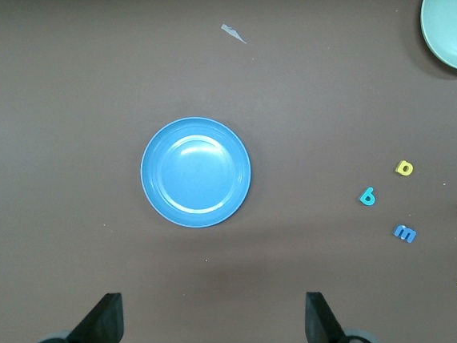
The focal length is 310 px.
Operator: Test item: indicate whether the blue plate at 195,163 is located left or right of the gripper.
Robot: left
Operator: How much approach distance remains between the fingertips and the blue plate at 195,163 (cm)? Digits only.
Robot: 41.3
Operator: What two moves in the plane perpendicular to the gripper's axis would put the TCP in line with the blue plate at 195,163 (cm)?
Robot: left by 6.2, up by 6.1
